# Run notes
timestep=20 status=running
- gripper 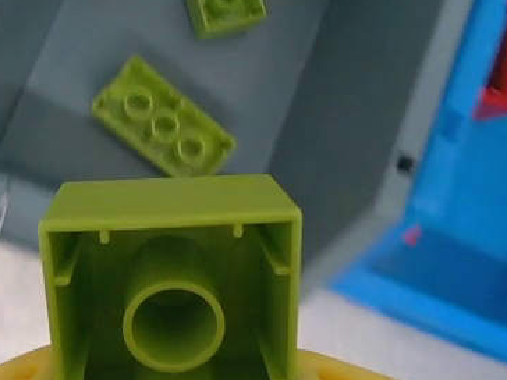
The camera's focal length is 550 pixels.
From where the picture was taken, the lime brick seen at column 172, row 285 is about 7.1 cm away.
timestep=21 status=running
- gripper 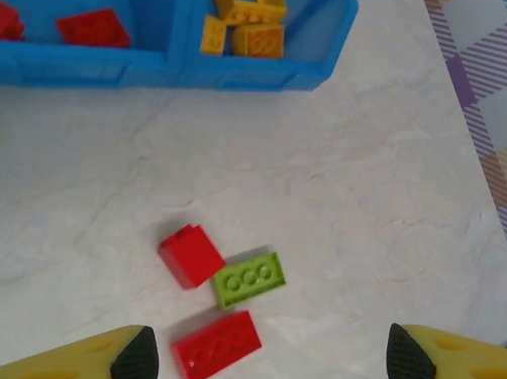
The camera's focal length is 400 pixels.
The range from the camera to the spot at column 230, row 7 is 38.3 cm.
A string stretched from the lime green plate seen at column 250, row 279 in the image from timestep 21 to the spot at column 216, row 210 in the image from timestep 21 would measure 6.7 cm.
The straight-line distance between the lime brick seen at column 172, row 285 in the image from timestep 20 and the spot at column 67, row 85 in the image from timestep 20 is 21.1 cm.
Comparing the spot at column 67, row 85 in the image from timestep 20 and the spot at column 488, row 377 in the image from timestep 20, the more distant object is the spot at column 488, row 377 in the image from timestep 20.
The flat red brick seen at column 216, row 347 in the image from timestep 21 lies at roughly 30.0 cm from the camera.
